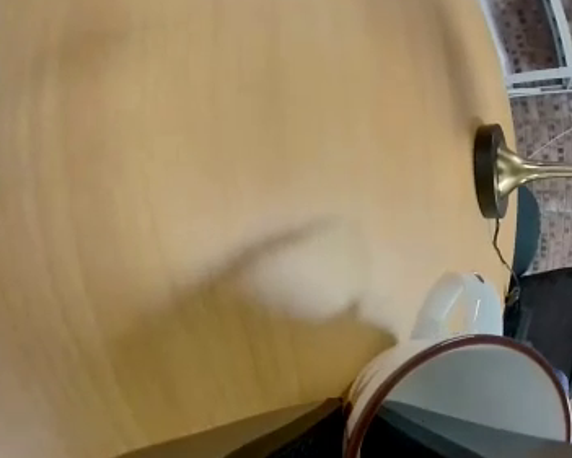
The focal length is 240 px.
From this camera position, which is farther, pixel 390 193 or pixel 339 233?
pixel 390 193

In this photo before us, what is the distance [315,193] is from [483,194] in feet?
0.844

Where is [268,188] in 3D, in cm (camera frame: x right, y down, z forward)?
(-0.7, -1.5, 9.6)

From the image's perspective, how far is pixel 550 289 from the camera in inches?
21.90

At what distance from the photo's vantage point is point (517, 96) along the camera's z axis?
127.0 cm

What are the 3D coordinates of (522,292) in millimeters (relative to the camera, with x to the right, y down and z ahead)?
(887, 203, 640)

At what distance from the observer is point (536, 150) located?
126.7 cm

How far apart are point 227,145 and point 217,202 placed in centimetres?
2.0

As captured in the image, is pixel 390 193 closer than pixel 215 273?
No

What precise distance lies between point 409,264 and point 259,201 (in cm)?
11.5

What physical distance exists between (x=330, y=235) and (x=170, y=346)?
78 mm

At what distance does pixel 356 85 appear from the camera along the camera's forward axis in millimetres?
124

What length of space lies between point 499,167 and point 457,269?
0.484 feet

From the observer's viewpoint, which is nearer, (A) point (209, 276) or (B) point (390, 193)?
(A) point (209, 276)

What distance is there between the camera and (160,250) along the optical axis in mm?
75

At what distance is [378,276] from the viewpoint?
0.133 meters

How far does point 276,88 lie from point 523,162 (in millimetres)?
317

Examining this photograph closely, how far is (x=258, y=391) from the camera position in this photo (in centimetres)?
8.8

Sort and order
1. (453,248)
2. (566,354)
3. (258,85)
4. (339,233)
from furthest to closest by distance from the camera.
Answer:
(566,354) > (453,248) > (339,233) > (258,85)

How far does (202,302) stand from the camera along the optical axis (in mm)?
80

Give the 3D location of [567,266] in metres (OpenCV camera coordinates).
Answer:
(2.235, 0.170, 1.168)

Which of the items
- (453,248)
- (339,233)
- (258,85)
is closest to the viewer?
(258,85)

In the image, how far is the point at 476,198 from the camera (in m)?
0.246
